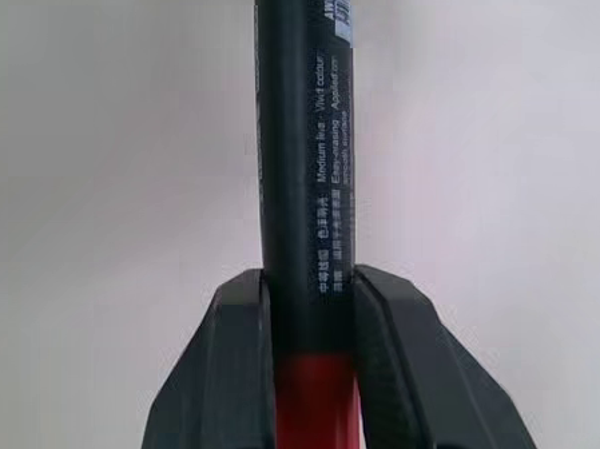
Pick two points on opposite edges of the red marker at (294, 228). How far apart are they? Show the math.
True size ≈ 1.5 cm
Edges: (261, 229), (352, 228)
Size in pixels = √((352 − 261)² + (229 − 228)²) = 91 px
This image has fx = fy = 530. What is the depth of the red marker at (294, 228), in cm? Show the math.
Depth = focal length × true size / size in pixels = 530 × 1.5 / 91 = 8.7 cm
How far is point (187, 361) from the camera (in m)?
0.068
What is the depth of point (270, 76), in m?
0.086
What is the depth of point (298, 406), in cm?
8.7
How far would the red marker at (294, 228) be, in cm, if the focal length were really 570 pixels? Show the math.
Depth = focal length × true size / size in pixels = 570 × 1.5 / 91 = 9.4 cm
